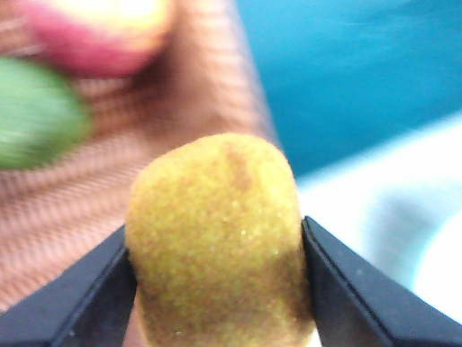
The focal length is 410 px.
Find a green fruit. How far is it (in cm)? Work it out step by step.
Position in the image: (4, 112)
Edge pixels: (9, 58), (9, 168)
Size in pixels = 168 - 58 = 110 px
Actual size ~ 5.4 cm
Depth = focal length * actual size / size in pixels = 410 * 5.4 / 110 = 20.1 cm
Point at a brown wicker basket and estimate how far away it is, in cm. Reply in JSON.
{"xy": [8, 230], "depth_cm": 23.1}
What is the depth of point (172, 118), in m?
0.249
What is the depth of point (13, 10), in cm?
24.1
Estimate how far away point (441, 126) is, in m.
0.294
